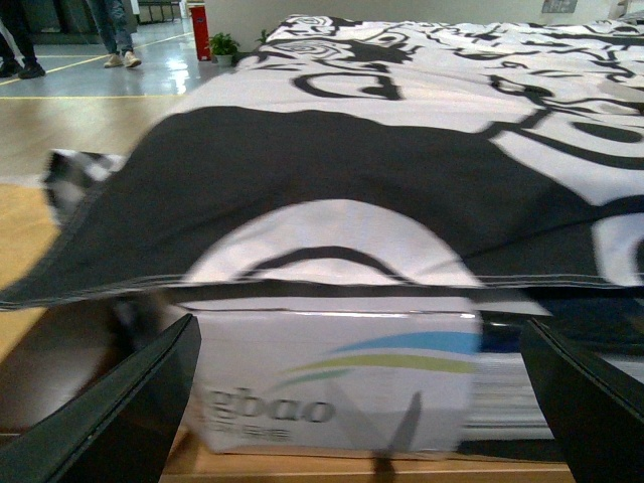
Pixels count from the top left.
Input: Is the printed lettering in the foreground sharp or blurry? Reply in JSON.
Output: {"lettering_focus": "blurry"}
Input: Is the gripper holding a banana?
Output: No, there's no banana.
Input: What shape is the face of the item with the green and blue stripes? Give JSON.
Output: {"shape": "rectangular"}
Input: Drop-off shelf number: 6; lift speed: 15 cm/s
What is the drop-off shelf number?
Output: The drop-off shelf number is 6.
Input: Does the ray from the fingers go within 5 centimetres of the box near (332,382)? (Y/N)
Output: N.
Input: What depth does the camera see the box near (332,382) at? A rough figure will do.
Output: It's about 20 centimetres away.
